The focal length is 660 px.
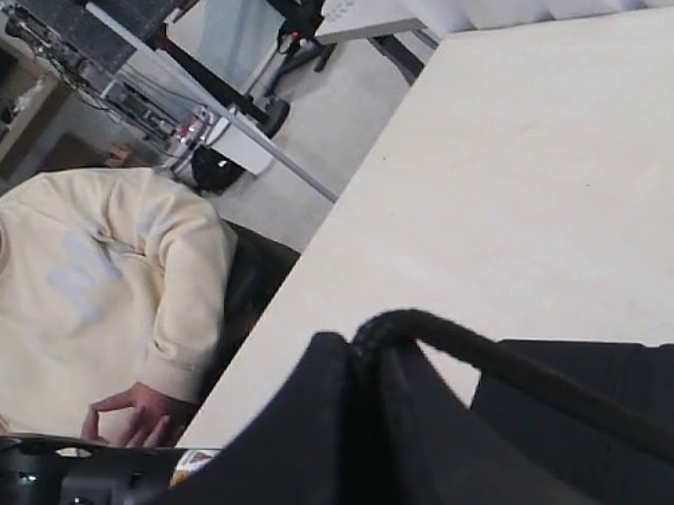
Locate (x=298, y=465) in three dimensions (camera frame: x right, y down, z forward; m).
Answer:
(-0.004, 0.023, 0.072)

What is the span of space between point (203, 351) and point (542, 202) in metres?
0.757

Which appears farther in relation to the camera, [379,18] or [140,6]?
[140,6]

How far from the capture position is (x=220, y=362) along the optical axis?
45.69 inches

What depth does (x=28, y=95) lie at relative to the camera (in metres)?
3.659

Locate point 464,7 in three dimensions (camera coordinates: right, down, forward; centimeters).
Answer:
(13.7, -26.4, 70.3)

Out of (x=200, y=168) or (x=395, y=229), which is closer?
(x=395, y=229)

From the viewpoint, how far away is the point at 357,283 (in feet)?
2.120

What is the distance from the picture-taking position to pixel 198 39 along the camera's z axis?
3.787m

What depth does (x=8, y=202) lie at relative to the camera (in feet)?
4.022

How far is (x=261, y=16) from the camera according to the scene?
3.842 meters

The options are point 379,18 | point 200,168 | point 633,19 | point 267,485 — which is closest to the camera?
point 267,485

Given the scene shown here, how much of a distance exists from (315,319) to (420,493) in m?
0.604

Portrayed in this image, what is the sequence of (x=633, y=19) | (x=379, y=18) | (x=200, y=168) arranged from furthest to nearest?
1. (x=200, y=168)
2. (x=379, y=18)
3. (x=633, y=19)

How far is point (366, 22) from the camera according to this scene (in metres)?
1.051

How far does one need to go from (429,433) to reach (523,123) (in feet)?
1.755

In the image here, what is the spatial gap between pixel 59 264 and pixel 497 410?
1014mm

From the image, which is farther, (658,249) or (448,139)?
(448,139)

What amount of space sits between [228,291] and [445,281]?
70.2 cm

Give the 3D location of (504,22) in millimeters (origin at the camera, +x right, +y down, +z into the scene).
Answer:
(175, -241, 681)

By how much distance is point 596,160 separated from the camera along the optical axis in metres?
0.484

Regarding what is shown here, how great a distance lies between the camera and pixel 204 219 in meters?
1.224

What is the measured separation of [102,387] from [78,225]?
294 millimetres
